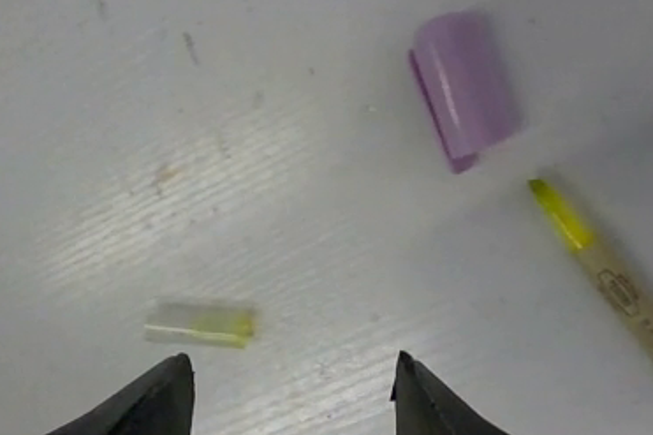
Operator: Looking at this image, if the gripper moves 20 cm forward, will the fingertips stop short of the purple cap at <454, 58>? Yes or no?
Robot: No
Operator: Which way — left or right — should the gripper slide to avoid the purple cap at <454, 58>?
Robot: Left
